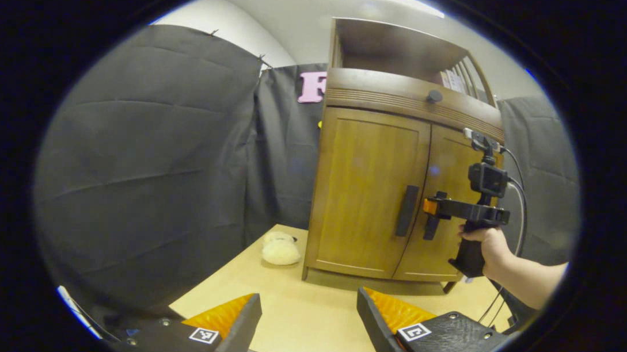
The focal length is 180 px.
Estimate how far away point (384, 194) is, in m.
0.459
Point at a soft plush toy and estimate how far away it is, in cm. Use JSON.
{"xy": [280, 252], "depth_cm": 68.4}
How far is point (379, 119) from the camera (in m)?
0.404
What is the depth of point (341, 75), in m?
0.388
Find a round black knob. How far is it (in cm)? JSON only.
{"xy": [433, 97], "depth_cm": 32.1}
